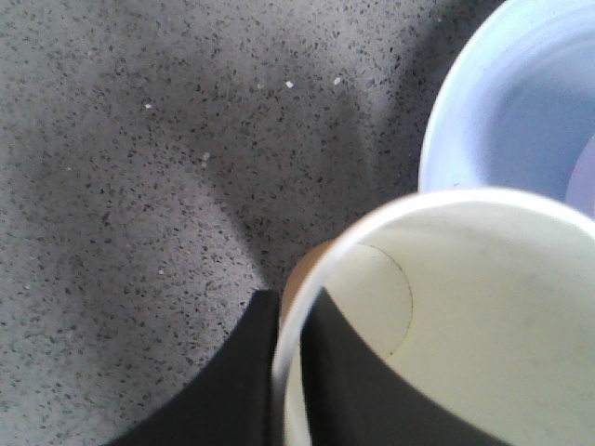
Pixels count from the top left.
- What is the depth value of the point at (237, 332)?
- 0.093 meters
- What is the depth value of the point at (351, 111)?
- 0.217 meters
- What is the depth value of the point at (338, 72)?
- 0.219 meters
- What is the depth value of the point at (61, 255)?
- 0.216 meters
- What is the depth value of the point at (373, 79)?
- 0.218 meters
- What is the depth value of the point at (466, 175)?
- 0.200 meters
